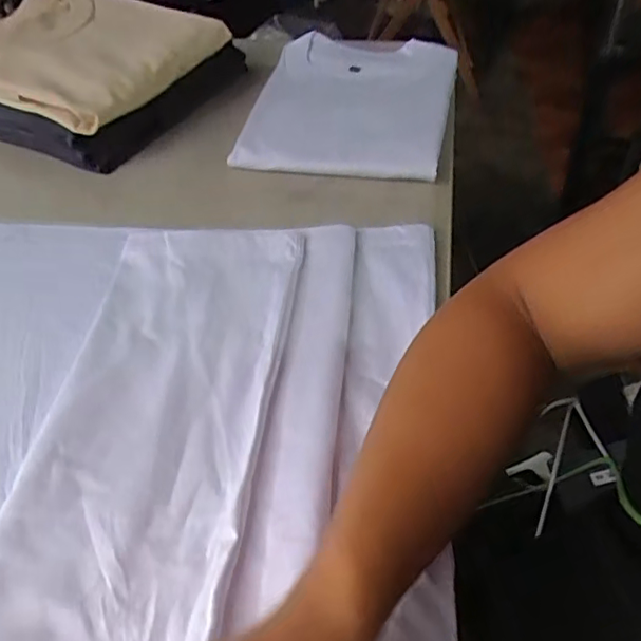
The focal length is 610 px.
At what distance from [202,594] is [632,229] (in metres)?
0.297

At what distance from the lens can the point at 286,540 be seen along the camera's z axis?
350 millimetres

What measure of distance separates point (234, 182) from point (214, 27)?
0.184 m

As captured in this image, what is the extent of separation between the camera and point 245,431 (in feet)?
1.316

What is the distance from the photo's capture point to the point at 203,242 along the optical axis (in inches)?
21.31

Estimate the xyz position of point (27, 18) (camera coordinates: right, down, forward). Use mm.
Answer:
(-321, -332, 681)

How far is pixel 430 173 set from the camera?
2.001 feet

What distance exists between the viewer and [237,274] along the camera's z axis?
1.697ft

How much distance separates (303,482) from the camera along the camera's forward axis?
0.376 m

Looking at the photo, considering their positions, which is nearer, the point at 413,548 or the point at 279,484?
the point at 413,548

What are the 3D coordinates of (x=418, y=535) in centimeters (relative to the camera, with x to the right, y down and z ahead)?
(4.6, 10.2, 28.7)

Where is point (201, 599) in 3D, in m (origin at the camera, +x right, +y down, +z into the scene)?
(-0.065, 0.151, 0.330)

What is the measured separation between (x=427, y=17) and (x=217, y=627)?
248.8 cm

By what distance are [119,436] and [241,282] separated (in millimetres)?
164

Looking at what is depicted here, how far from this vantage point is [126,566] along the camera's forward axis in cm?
34.7

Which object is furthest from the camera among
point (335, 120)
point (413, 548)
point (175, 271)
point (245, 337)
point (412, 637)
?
point (335, 120)

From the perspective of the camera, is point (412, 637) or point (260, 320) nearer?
point (412, 637)

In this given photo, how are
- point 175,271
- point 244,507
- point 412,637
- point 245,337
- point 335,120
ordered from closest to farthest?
point 412,637 < point 244,507 < point 245,337 < point 175,271 < point 335,120

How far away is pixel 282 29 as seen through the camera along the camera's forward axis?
1.424 meters

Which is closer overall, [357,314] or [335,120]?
[357,314]

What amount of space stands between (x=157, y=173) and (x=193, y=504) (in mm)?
428

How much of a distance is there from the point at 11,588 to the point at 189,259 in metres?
0.282

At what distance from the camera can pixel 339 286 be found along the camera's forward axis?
0.501 metres
